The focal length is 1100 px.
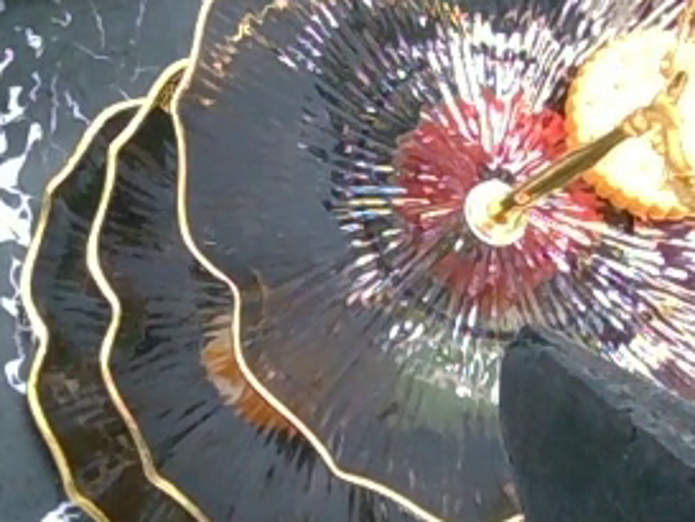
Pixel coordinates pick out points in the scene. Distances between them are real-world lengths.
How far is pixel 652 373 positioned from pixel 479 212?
0.056m

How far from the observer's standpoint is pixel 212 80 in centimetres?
24.5

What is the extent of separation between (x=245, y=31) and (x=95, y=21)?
28.1 cm

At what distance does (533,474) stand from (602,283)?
0.150 metres

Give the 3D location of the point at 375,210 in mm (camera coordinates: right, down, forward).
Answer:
(6, -12, 258)

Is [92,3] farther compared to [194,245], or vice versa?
[92,3]

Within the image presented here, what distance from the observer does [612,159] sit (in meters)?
0.284

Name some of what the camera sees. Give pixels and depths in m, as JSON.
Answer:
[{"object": "three-tier stand", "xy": [350, 64], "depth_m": 0.260}]

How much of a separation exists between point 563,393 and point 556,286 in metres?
0.154

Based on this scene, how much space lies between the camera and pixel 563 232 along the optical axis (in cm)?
28.6

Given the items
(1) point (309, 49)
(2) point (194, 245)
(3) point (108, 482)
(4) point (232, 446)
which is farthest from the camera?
(3) point (108, 482)

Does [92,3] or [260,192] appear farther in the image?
[92,3]

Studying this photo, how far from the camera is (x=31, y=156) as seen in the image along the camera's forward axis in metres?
0.490

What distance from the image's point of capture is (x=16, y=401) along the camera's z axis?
0.471 m

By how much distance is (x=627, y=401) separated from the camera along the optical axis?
11.6cm

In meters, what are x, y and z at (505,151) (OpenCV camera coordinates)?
(0.038, -0.028, 0.281)

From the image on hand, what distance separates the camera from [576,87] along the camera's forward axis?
28.8 cm

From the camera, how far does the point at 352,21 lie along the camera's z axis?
26.1 cm
